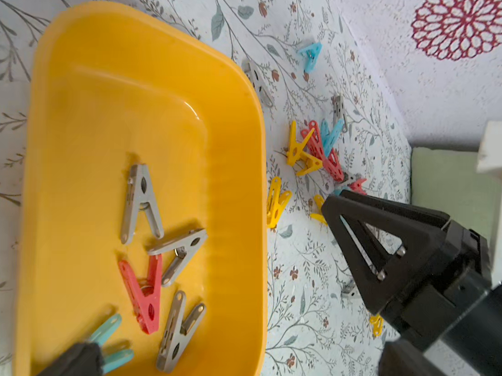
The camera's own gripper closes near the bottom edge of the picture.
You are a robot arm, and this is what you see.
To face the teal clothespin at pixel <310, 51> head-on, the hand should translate 9.1 cm to the right and 5.4 cm up.
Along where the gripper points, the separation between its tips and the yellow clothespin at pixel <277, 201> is 24.5 cm.
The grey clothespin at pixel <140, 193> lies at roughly 22.4 cm from the camera.
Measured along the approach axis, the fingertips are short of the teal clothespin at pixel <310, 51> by 41.0 cm.
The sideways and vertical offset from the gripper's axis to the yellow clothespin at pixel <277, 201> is 3.4 cm to the right and 8.5 cm down.
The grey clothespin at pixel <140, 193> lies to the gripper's left.
